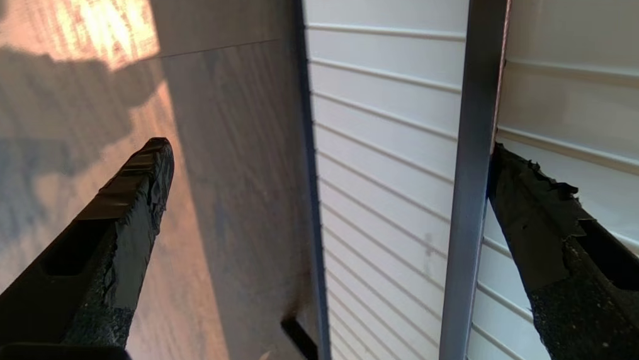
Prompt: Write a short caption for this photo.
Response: Gripper beside a ridged panel

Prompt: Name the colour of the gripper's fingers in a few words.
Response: Black

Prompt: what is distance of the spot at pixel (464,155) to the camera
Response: 5.9 in

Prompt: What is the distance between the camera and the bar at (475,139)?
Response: 5.7 in

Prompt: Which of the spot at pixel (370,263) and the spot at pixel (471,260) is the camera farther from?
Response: The spot at pixel (370,263)

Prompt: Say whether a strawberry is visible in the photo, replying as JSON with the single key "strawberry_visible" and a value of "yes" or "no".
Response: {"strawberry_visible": "no"}

